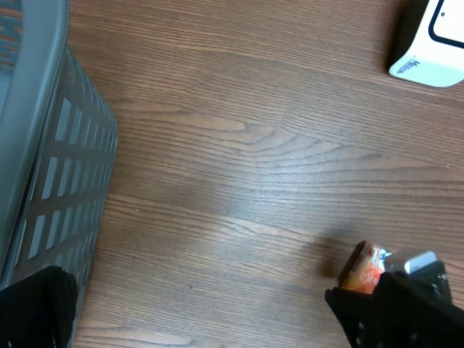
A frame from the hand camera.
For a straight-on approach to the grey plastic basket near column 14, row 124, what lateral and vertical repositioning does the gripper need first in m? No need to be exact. Just 0.08m left and 0.04m up.
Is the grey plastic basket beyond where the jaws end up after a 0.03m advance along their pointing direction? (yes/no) Yes
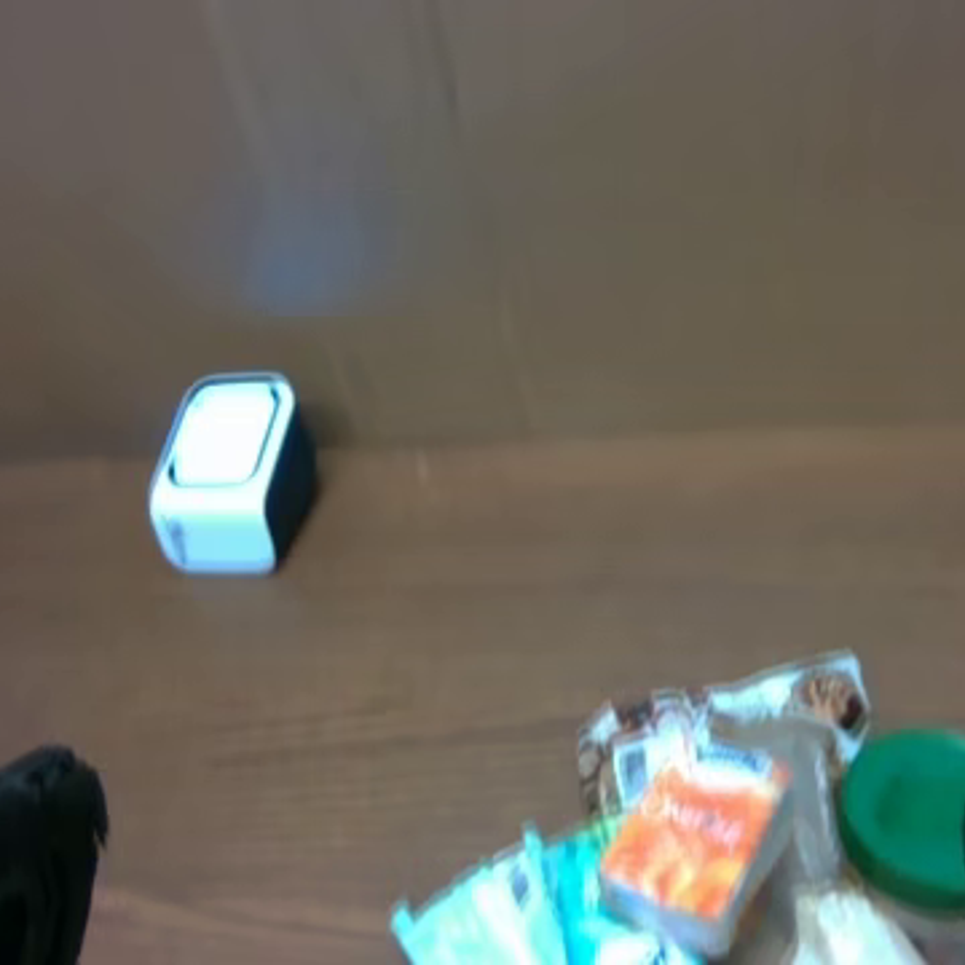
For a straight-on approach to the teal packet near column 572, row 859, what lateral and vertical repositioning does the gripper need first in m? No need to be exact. Just 0.01m right and 0.22m down.
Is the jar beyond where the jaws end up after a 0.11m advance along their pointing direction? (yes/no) Yes
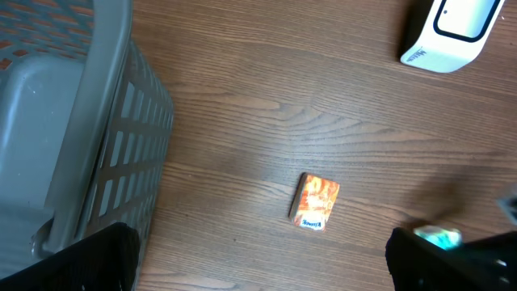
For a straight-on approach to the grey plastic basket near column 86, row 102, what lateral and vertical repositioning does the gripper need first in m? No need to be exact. Just 0.08m left and 0.04m up.
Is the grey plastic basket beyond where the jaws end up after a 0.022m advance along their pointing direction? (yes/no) Yes
